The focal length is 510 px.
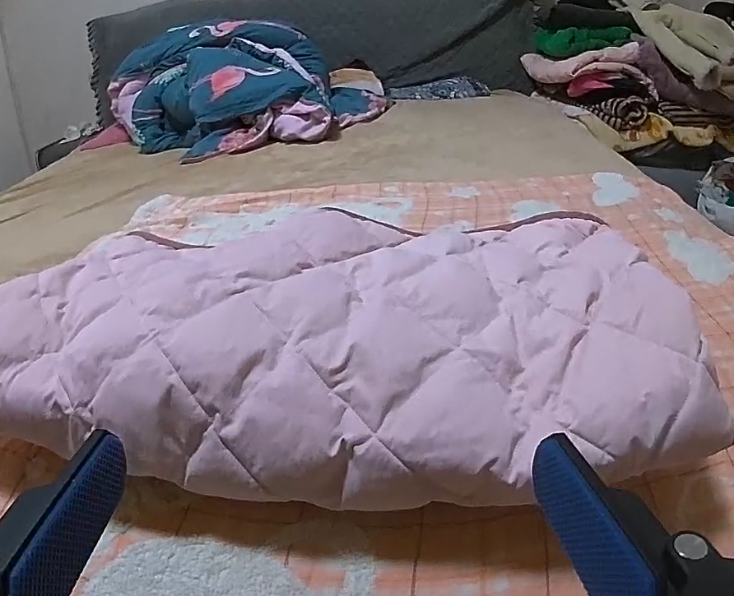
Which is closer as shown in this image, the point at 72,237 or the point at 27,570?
the point at 27,570

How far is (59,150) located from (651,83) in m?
2.716

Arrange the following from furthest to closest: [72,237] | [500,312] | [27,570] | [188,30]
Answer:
[188,30] → [72,237] → [500,312] → [27,570]

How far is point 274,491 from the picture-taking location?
277 millimetres

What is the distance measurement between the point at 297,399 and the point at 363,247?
0.189 meters

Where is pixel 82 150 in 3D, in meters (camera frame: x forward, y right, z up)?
(1.843, -1.202, 0.638)

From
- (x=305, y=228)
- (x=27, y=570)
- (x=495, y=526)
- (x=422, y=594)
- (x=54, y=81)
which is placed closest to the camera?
(x=27, y=570)

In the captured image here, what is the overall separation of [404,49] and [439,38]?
0.541 feet

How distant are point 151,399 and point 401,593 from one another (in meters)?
0.194

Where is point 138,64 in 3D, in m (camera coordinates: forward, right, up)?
(1.665, -0.872, 0.913)

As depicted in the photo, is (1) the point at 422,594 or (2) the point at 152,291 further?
(2) the point at 152,291

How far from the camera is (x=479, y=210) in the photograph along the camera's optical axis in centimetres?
77.3

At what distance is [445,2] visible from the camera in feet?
6.302

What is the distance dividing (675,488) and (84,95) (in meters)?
2.994

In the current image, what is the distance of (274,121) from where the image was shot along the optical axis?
1349 millimetres

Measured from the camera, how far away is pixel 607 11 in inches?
61.38

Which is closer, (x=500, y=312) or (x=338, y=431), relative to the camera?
(x=338, y=431)

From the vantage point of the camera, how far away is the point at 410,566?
27.5 cm

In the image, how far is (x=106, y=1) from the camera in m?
2.091

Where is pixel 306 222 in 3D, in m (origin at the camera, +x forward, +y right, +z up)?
(0.454, -0.055, 0.069)

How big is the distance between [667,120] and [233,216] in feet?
5.172

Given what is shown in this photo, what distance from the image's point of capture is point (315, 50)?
165.0cm

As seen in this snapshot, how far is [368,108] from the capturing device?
157.7 cm
